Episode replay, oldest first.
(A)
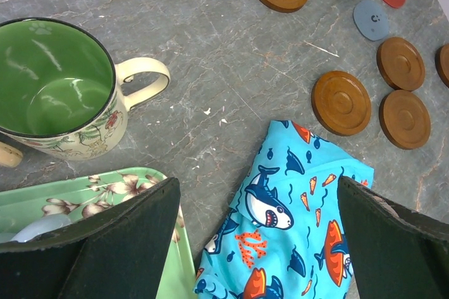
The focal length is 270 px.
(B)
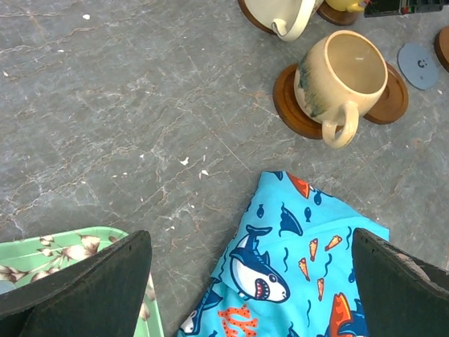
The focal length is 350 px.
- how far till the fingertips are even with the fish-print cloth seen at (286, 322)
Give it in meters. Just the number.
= 0.033
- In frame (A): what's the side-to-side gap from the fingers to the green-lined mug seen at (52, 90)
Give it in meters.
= left by 0.221
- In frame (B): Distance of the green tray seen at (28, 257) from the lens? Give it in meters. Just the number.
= 0.307
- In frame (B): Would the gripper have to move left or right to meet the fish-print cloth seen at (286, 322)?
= right
